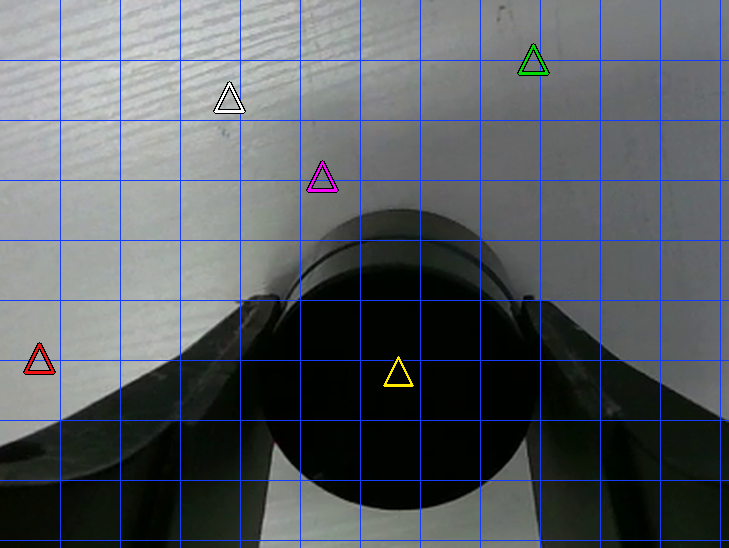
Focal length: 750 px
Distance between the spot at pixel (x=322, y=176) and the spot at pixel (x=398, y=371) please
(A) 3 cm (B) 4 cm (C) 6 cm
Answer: (B)
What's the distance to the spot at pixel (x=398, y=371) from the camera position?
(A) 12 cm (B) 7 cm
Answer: (A)
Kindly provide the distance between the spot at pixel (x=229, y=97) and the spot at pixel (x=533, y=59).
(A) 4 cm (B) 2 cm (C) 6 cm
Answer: (C)
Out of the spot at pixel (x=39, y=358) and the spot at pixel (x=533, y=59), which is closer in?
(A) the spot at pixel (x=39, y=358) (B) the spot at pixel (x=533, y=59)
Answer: (B)
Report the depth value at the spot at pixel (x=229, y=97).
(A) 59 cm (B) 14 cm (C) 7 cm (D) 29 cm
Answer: (B)
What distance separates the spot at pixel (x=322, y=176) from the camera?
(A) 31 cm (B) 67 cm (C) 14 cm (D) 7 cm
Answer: (C)
